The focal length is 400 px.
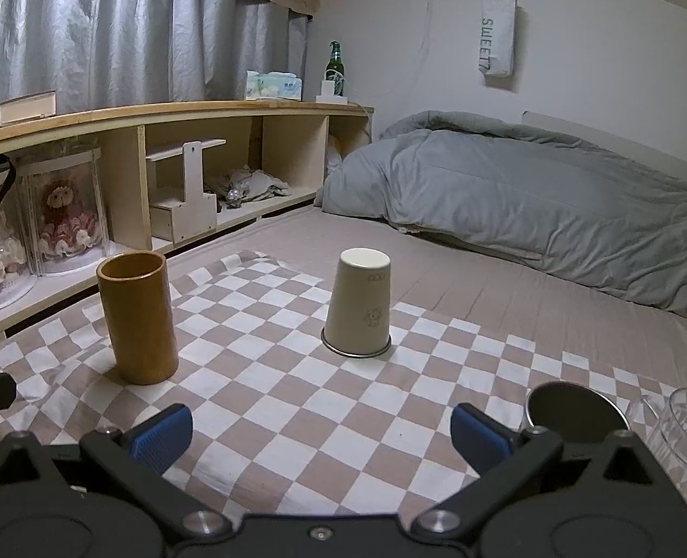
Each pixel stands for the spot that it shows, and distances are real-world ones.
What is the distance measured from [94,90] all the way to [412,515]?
1.073 metres

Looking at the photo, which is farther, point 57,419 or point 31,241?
point 31,241

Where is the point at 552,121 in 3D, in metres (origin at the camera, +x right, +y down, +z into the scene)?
(0.725, -0.553, 1.175)

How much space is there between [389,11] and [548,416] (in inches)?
60.61

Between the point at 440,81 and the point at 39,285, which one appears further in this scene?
the point at 440,81

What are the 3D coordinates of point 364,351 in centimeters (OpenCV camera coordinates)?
(2.4, 8.1, 44.6)

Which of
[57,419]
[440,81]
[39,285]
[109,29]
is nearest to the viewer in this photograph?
[57,419]

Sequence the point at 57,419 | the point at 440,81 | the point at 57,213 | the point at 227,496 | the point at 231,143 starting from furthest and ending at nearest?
the point at 440,81 → the point at 231,143 → the point at 57,213 → the point at 57,419 → the point at 227,496

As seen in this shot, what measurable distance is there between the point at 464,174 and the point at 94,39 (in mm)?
1045

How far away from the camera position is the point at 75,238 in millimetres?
626

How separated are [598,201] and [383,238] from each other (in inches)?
24.94

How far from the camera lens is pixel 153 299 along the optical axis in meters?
0.337

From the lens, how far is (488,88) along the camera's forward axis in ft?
4.086

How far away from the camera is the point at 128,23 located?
2.542 ft

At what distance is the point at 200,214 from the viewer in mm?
816

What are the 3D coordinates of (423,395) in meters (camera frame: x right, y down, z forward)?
(0.082, 0.117, 0.390)

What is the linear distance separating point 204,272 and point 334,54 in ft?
3.797

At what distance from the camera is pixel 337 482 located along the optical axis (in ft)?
0.932

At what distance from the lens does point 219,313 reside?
19.61 inches

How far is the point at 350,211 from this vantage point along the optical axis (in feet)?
3.751

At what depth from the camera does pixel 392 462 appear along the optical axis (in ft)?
1.007

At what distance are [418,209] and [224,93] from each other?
0.753 m
